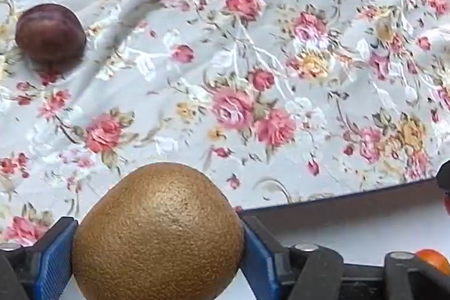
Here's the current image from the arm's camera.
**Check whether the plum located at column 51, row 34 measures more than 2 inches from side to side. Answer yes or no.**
No.

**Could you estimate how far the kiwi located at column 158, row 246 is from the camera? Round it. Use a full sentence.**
Along the camera's viewing axis, the kiwi located at column 158, row 246 is 5 inches out.

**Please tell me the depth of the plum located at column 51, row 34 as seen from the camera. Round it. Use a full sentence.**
The estimated depth of the plum located at column 51, row 34 from the camera is 9 inches.

